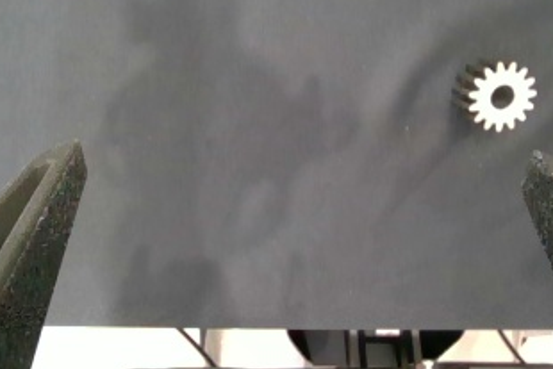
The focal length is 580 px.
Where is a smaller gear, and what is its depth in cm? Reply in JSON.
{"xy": [496, 91], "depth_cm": 35.2}
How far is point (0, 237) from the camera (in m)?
0.096
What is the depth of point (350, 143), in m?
0.370
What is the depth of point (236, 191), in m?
0.375
